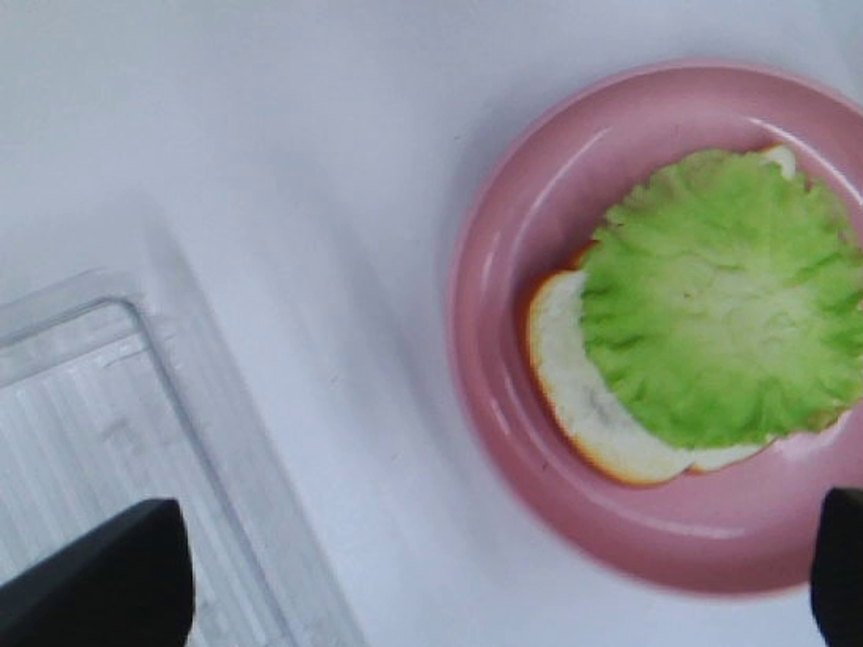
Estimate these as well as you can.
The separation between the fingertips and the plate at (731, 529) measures 22 cm.
